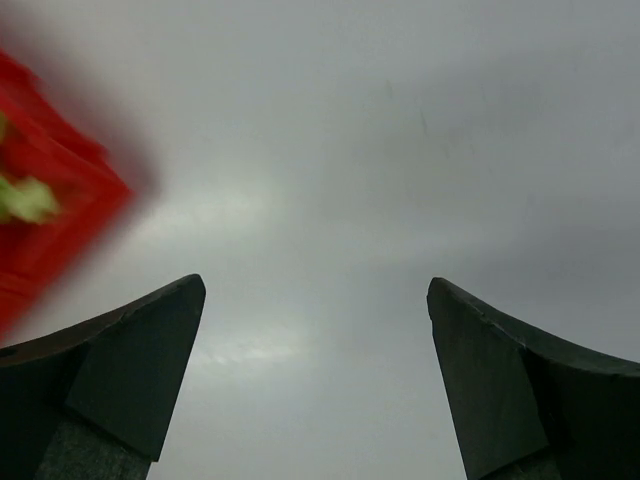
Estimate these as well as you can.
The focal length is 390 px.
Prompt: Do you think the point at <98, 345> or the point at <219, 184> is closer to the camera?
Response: point at <98, 345>

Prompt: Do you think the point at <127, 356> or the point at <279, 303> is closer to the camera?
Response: point at <127, 356>

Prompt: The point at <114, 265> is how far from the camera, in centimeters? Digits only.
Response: 35.6

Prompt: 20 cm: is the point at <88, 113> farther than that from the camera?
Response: yep

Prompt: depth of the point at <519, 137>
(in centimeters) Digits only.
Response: 32.1

